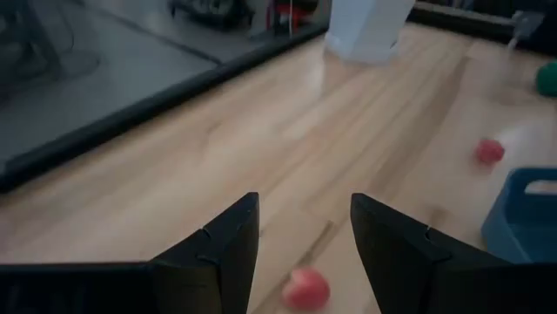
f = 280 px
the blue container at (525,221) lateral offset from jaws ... 20 cm to the right.
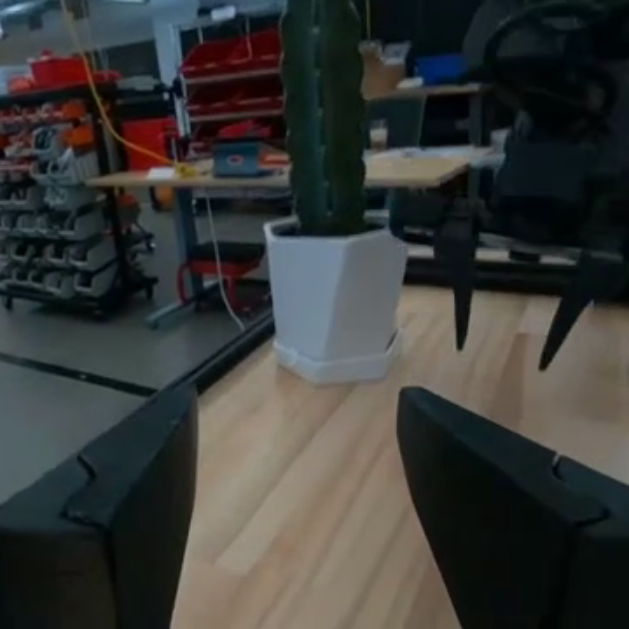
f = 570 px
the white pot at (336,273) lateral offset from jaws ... 6 cm to the right.
